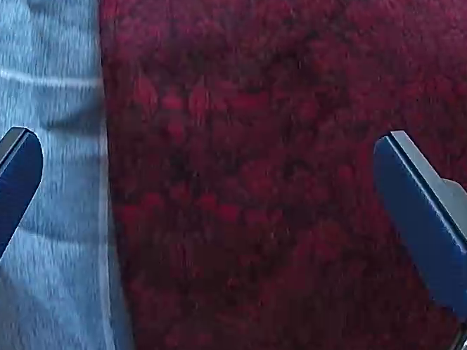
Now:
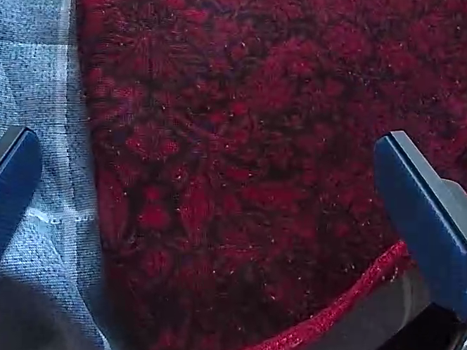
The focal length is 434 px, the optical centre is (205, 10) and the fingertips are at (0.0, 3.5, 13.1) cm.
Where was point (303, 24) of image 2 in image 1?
[331, 208]
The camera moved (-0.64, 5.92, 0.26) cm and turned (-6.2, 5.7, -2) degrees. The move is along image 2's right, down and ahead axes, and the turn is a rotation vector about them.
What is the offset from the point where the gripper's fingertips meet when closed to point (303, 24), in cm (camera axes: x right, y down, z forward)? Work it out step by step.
Same point in image 1: (331, 208)
Lens distortion: too large to triangulate
Depth by eye ~ 17.1 cm
Right of the camera = (x - centre x) * depth / focal length = (303 - 205) * 17.1 / 434 = 3.9 cm
Down from the camera = (y - centre y) * depth / focal length = (24 - 10) * 17.1 / 434 = 0.6 cm
Offset = (right, down, depth) - fingertips = (3.9, 0.6, 17.1) - (0.0, 3.5, 13.1) = (3.9, -2.9, 4.0) cm
Between the fingers? no
